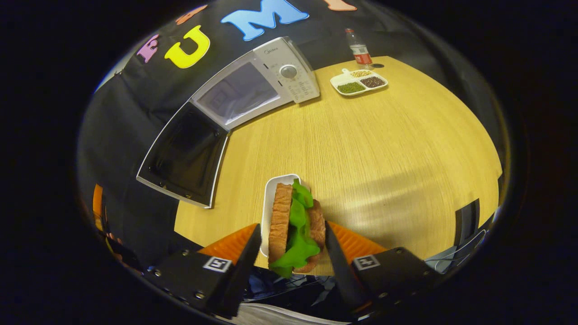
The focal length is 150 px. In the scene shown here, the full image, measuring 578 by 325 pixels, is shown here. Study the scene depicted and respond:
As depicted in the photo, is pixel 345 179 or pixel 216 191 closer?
pixel 345 179

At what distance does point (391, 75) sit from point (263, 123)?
471 millimetres

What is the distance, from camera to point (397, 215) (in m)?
0.156

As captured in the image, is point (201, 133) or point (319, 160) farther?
point (201, 133)

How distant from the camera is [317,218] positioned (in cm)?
13.2

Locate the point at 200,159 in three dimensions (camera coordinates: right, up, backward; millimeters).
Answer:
(-280, 23, -389)

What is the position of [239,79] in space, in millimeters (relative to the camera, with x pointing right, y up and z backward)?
(-151, 292, -343)

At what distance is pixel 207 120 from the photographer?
0.449 meters

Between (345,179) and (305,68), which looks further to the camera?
(305,68)

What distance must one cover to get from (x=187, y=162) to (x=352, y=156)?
423mm

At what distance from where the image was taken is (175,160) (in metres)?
0.309

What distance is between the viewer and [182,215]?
48.8 centimetres

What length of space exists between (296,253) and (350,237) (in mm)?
48

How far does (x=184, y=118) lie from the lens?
358 mm

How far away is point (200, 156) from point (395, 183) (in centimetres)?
49.8

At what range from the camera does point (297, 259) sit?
93mm

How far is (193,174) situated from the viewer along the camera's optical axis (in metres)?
0.351
